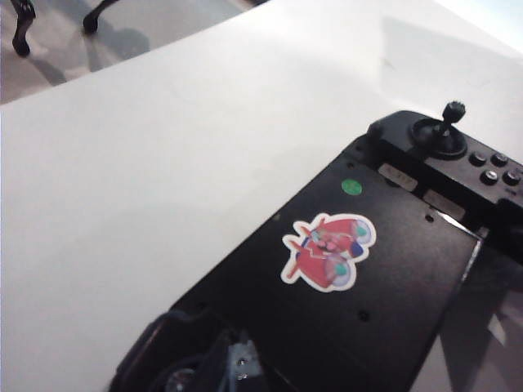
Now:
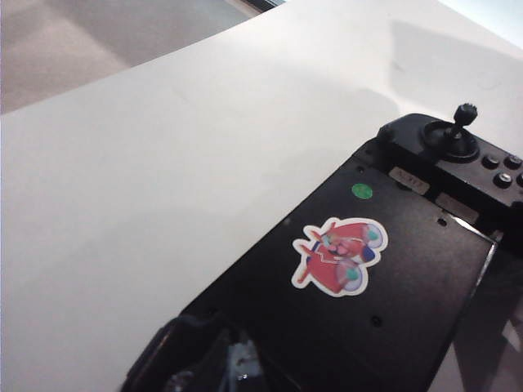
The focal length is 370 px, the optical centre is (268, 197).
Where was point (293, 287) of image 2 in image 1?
[283, 283]
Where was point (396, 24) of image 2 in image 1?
[388, 21]
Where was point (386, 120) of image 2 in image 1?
[376, 117]
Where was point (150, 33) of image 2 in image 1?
[142, 26]
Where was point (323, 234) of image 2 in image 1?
[312, 230]
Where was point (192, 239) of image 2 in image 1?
[182, 235]
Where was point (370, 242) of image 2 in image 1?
[359, 238]
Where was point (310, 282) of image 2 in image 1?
[300, 278]
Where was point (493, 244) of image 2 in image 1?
[479, 240]
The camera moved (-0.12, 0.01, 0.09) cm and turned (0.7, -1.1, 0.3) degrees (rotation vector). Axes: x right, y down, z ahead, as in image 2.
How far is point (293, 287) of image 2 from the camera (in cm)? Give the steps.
In image 1: (283, 283)
Lens distortion: small
With the camera's turn undone = (283, 283) rotated by (-0.7, 1.1, -0.3) degrees = (291, 288)
Shift in x = 291 − 293 = -2 px, too small to triangulate
Depth by eye ≈ 14.5 cm
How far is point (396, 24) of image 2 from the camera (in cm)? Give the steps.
In image 1: (388, 21)
Lens distortion: small
With the camera's turn undone = (388, 21) rotated by (-0.7, 1.1, -0.3) degrees = (394, 25)
Shift in x = 394 − 396 = -2 px, too small to triangulate
Depth by eye ≈ 35.1 cm
